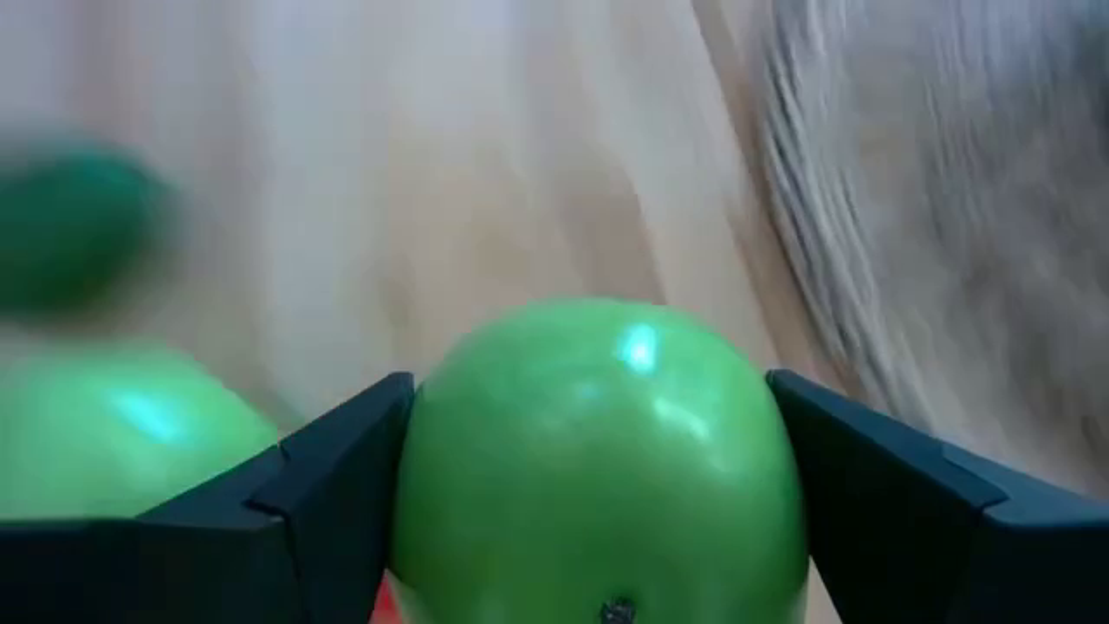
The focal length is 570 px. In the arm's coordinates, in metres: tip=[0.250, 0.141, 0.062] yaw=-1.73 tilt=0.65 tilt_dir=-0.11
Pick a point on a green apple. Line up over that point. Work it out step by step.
Green apple: at (596, 460)
Going straight down, the gripper lands at: (606, 408)
Offset right in the picture ≈ -0.003 m
Offset up in the picture ≈ -0.011 m
Picture right, in the arm's axes = (cos(yaw), sin(yaw)) = (cos(-1.73), sin(-1.73)) = (-0.159, -0.987)
Picture up, in the arm's axes = (-sin(yaw), cos(yaw)) = (0.987, -0.159)
Move = offset right · picture right + offset up · picture up = -0.003 · (-0.159, -0.987) + (-0.011) · (0.987, -0.159) = (-0.010, 0.005) m
Target = tip + move = (0.250, 0.141) + (-0.010, 0.005) = (0.240, 0.146) m
Length of the move = √((-0.010)² + 0.005²) = 0.011 m
Lined up before the move (within 0.02 m)? 0.011 < 0.02, so yes
